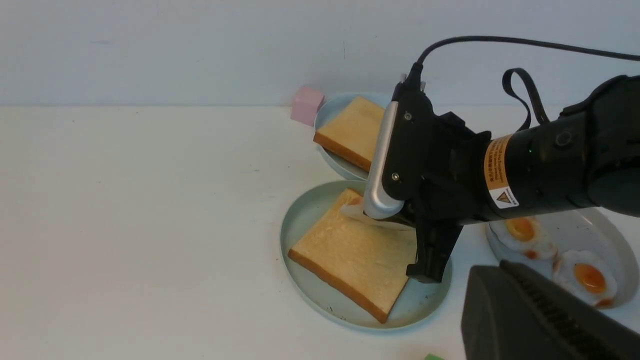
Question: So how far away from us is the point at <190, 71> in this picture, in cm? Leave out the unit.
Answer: 55.8

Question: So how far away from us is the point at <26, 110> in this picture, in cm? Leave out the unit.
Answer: 53.1

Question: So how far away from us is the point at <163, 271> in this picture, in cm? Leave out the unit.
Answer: 41.9

